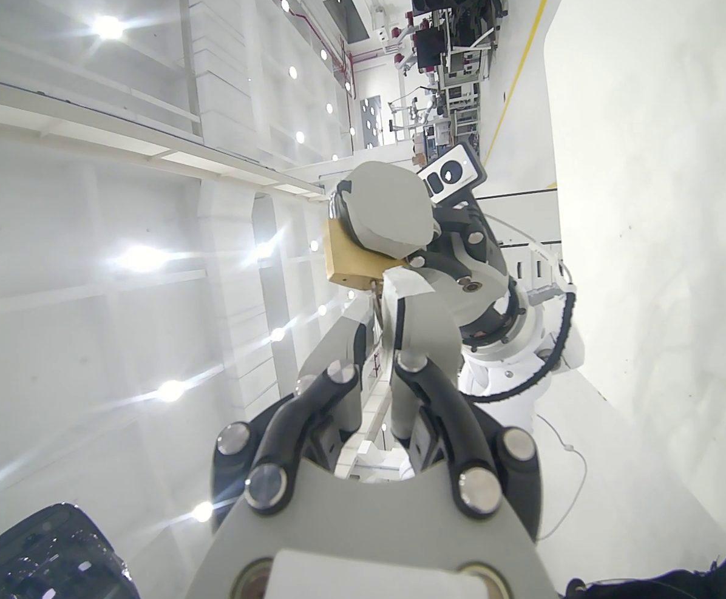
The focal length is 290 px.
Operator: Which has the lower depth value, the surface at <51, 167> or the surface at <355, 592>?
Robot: surface at <355, 592>
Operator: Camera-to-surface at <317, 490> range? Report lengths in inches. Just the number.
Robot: 2.7
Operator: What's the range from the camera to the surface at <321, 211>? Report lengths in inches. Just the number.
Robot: 238.8
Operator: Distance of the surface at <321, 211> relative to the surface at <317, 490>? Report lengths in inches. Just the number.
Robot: 250.0
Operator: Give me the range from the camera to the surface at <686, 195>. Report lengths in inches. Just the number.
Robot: 9.2
